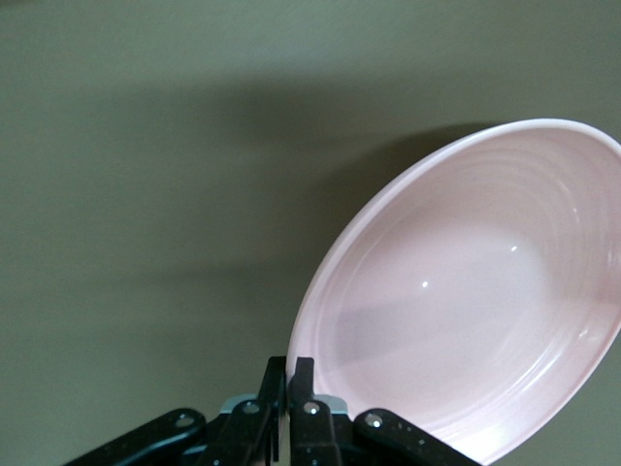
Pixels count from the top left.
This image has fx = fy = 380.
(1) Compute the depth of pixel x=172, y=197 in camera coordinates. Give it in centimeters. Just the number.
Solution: 19.0
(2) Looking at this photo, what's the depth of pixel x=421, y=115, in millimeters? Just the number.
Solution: 175
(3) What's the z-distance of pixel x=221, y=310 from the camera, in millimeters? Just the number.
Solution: 222
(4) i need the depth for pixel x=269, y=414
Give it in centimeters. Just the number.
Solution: 11.8
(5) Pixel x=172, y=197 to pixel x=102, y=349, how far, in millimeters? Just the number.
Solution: 117
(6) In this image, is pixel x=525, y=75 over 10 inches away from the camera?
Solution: No
